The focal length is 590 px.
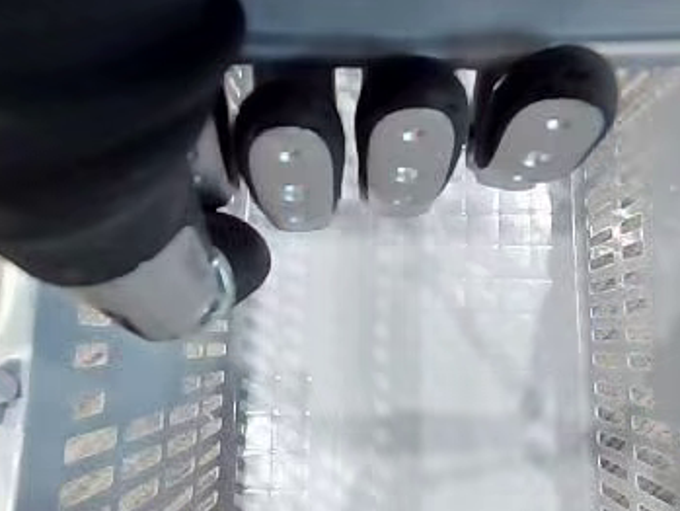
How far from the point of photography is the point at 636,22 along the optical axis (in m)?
0.080

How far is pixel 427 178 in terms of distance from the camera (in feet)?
0.339

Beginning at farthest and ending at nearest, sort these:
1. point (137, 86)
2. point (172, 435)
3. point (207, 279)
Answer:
1. point (172, 435)
2. point (207, 279)
3. point (137, 86)

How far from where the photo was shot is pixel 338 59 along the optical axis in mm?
88

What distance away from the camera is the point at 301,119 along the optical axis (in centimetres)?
8.6

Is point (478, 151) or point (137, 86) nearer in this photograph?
point (137, 86)

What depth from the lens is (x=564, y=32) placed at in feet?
0.270

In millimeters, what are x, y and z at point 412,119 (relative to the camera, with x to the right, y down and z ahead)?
(10, -20, 86)

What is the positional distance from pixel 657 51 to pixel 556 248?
0.264 meters

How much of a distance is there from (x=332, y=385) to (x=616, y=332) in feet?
0.484

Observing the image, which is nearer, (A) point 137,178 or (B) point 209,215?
(A) point 137,178

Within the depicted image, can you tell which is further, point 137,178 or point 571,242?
point 571,242

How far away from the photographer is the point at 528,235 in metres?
0.342

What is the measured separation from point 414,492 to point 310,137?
291 mm

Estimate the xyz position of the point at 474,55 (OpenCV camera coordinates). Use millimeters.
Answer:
(20, -29, 87)

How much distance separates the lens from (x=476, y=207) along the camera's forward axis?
35.6 cm

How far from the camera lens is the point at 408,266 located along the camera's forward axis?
0.344 meters

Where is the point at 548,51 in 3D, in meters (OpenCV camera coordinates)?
(0.029, -0.029, 0.085)

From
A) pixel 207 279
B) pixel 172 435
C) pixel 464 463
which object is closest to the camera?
pixel 207 279

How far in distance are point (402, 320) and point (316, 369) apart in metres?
0.056

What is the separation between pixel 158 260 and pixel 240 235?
0.037 metres

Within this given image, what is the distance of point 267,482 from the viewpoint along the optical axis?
1.066ft
